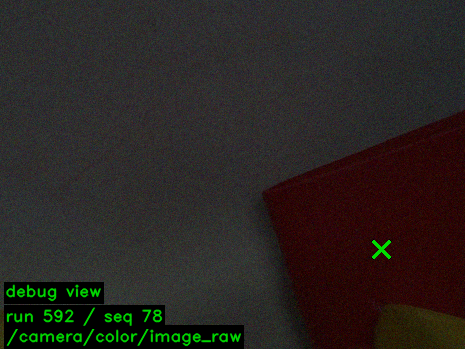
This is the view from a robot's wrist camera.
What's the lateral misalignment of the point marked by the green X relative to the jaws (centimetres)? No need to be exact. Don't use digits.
Right five centimetres.
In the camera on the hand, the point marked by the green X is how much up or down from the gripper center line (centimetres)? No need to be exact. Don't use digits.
Up two centimetres.
